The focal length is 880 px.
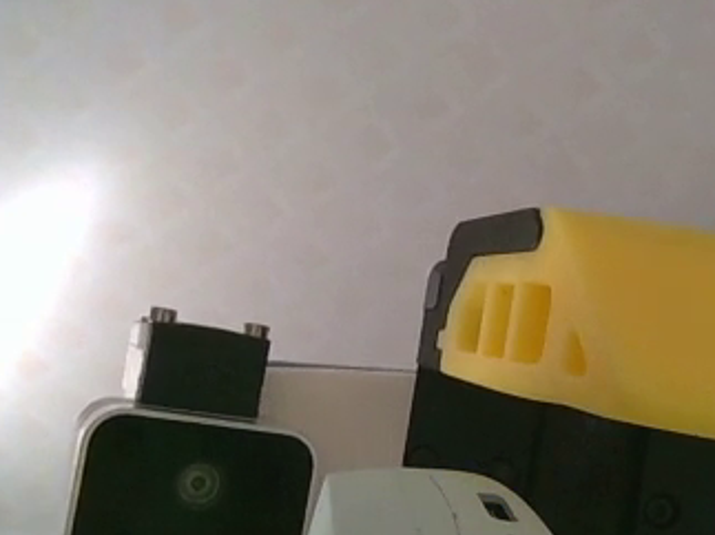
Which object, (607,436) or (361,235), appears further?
(361,235)

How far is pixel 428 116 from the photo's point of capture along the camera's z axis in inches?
26.10

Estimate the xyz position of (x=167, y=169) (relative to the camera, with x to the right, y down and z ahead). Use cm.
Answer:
(-14.1, -7.3, 68.3)

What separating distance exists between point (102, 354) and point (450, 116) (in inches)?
13.59

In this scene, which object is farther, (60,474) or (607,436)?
(60,474)

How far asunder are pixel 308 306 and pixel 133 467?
54.6cm

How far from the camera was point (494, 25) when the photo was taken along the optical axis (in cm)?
64.0

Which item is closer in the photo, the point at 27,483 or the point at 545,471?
the point at 545,471

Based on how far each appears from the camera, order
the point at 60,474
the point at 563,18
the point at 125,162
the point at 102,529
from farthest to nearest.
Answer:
1. the point at 60,474
2. the point at 125,162
3. the point at 563,18
4. the point at 102,529

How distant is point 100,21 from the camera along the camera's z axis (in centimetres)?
64.9

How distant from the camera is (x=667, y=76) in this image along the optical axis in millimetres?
649

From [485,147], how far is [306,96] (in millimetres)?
139

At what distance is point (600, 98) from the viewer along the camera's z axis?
0.656 m

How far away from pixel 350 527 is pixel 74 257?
666 mm

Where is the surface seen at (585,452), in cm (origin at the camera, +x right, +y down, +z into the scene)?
(4.7, 3.8, 17.4)

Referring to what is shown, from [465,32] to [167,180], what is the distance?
250mm

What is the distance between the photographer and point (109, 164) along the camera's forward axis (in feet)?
2.245

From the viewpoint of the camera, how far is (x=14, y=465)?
0.782 metres

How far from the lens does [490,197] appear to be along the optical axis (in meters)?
0.683

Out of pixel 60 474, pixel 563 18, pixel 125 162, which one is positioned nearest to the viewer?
pixel 563 18

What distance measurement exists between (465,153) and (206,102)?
0.195 metres

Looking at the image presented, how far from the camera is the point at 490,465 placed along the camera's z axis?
6.89 inches

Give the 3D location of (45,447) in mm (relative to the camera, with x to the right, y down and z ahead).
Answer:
(-268, 157, 774)
